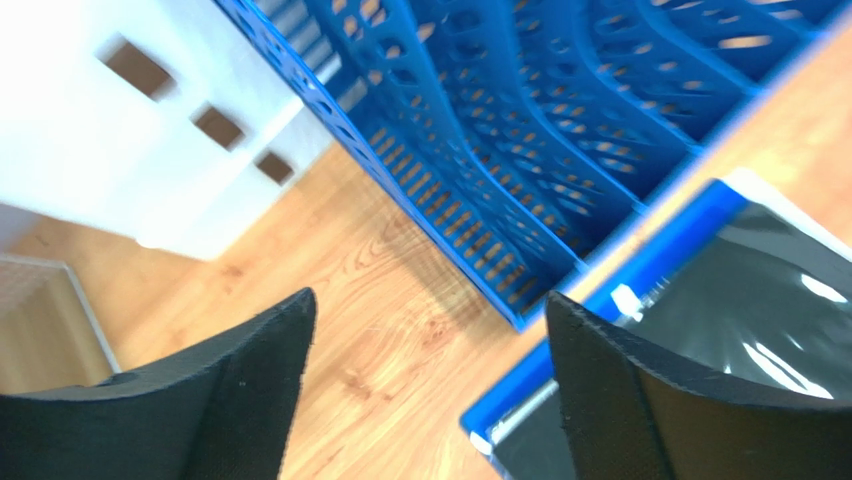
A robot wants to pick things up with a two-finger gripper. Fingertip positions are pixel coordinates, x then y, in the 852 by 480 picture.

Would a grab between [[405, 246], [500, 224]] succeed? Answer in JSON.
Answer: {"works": false, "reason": "slips"}

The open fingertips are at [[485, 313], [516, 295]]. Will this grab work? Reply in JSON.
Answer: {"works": true}

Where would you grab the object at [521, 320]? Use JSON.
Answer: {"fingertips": [[463, 287], [487, 266]]}

